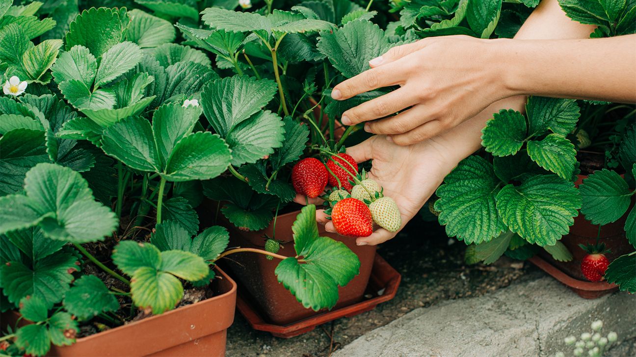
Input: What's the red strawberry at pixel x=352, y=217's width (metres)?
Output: approx. 0.038 m
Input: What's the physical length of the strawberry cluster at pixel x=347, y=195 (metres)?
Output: approx. 0.123 m
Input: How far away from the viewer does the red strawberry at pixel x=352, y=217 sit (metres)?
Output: approx. 0.749 m
